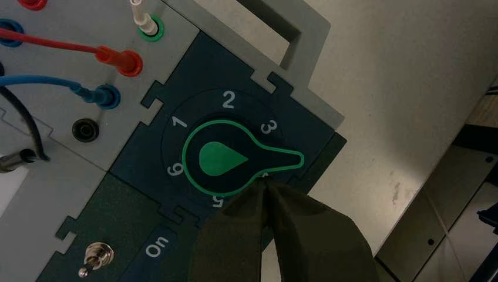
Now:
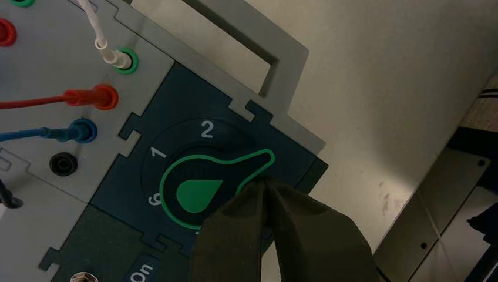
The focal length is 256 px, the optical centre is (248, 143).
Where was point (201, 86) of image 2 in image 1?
[224, 56]
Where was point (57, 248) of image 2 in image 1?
[75, 216]
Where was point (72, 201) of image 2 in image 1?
[92, 169]
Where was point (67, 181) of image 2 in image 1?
[88, 148]
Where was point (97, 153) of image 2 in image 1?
[119, 121]
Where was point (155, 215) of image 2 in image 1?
[174, 187]
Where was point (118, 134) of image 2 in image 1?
[141, 102]
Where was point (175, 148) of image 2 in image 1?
[197, 117]
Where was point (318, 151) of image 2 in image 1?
[336, 125]
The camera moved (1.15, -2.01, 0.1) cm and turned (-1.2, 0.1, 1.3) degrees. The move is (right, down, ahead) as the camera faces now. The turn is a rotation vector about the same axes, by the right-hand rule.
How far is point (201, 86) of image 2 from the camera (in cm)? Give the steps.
Match in image 1: (224, 56)
Lens distortion: small
Corrected for the turn = (224, 56) rotated by (1.2, -0.1, -1.3) degrees = (221, 51)
Parallax in y = 51 - 86 = -35 px
Pixels from centre = 51 - 143 = -92 px
Depth = (focal length * move down - pixels from centre * move ahead) / parallax = (256 * (-2.01) - (-92) * 0.1) / (-35) = (-514.56 - (-9.2)) / (-35) = -505.36 / (-35) = 14.4 cm
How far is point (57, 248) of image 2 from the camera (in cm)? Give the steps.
Match in image 1: (75, 216)
Lens distortion: small
Corrected for the turn = (75, 216) rotated by (1.2, -0.1, -1.3) degrees = (77, 214)
Parallax in y = 214 - 248 = -34 px
Pixels from centre = 214 - 143 = 71 px
Depth = (focal length * move down - pixels from centre * move ahead) / parallax = (256 * (-2.01) - 71 * 0.1) / (-34) = (-514.56 - 7.1) / (-34) = -521.66 / (-34) = 15.3 cm
